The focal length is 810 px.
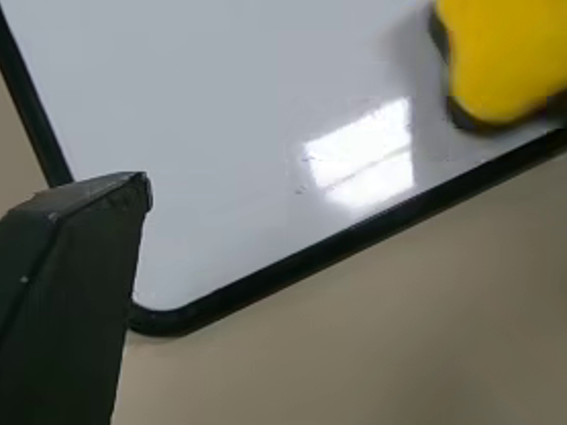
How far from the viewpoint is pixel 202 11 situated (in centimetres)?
17.4

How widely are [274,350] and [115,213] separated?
8.8 centimetres

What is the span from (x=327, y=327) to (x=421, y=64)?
0.203 ft

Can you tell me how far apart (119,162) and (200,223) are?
2.1cm

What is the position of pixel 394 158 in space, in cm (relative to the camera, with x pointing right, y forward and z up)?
(2.4, 17.1, 1.2)

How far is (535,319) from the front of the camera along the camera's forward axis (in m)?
0.172

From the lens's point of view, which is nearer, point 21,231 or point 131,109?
point 21,231

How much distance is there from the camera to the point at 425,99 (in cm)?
17.5

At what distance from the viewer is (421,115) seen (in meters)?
0.174

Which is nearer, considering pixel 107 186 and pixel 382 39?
pixel 107 186

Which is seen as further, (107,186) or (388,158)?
(388,158)

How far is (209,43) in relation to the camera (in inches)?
6.81

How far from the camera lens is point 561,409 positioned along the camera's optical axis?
6.15 inches

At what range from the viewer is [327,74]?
0.174m

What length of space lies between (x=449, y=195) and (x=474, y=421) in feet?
0.153

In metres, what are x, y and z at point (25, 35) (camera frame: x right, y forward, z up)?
(-0.053, 0.169, 0.037)

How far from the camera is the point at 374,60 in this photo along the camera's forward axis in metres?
0.176

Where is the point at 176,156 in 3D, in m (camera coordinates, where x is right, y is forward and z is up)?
(-0.022, 0.167, 0.012)

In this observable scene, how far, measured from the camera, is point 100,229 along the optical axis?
8.9 cm

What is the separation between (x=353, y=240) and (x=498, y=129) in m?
0.042

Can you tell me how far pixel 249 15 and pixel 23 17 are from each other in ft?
0.155
